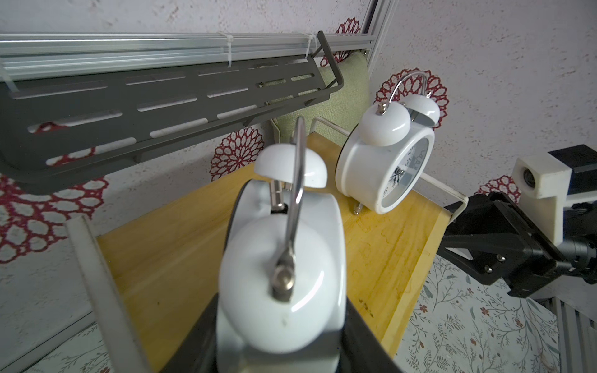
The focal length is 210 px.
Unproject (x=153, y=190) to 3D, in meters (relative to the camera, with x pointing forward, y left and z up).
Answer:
(0.396, 0.247, -0.010)

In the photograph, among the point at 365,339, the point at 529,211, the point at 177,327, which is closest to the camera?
the point at 365,339

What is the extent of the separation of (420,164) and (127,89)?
324 mm

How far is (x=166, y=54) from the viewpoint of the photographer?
0.834ft

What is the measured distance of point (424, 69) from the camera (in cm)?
57.7

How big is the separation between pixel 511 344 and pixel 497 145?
0.435m

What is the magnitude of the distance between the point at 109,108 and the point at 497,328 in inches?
32.75

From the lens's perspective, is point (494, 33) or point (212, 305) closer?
point (212, 305)

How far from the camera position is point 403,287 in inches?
6.56

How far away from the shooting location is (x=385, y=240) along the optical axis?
7.73 inches

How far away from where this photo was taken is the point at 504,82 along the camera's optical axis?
48.5 centimetres

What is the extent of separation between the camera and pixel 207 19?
0.299m

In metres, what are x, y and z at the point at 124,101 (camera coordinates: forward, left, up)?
(0.231, 0.177, 0.086)

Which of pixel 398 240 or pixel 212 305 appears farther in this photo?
pixel 398 240

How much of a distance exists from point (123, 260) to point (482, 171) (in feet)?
2.606

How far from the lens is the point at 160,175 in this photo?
1.280 ft

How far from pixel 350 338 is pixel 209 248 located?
0.422 ft

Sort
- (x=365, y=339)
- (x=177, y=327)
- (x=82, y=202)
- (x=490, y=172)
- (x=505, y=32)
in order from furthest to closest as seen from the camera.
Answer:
(x=490, y=172) → (x=505, y=32) → (x=82, y=202) → (x=177, y=327) → (x=365, y=339)

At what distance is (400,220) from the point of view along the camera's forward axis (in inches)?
8.54

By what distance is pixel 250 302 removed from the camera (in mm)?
61

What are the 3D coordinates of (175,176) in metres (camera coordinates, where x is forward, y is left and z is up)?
(0.413, 0.214, 0.015)

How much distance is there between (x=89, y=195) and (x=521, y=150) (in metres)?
0.906

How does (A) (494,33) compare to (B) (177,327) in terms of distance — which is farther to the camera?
(A) (494,33)
